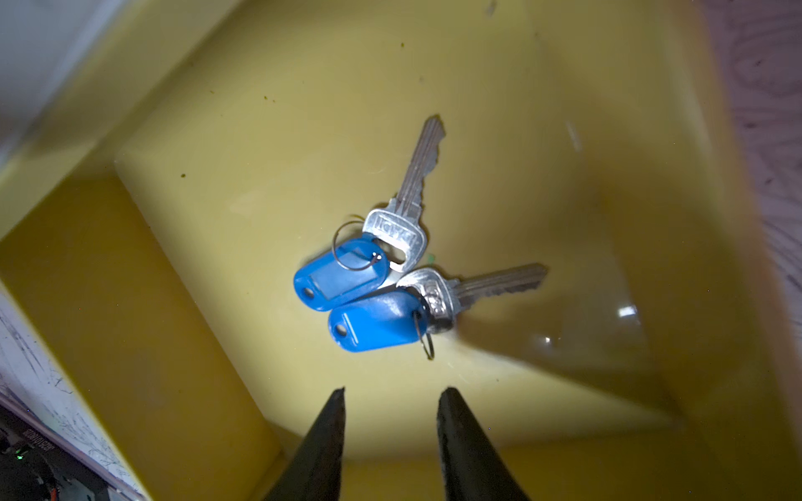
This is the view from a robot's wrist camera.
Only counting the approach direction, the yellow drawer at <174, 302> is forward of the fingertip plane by 2.2 in.
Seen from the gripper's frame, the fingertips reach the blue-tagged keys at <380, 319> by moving 0.3 in left, 0.4 in up and 1.2 in forward.
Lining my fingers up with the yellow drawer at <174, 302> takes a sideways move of 4.6 in left.
